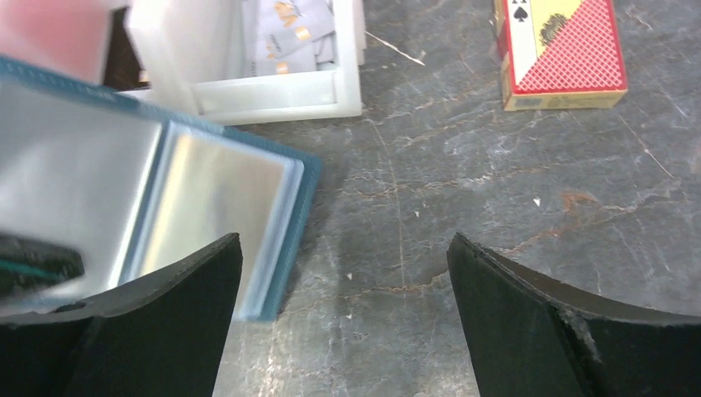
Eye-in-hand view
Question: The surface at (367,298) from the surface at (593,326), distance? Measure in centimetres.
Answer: 16.1 cm.

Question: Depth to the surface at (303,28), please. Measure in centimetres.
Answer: 27.3 cm.

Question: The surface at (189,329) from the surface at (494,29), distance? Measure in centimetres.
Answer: 26.7 cm.

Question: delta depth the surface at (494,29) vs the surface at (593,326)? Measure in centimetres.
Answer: 19.2 cm.

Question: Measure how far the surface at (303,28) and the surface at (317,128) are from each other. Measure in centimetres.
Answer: 8.3 cm.

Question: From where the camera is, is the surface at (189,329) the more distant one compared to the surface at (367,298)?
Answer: No.

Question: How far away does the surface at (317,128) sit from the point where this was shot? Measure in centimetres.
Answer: 25.5 cm.

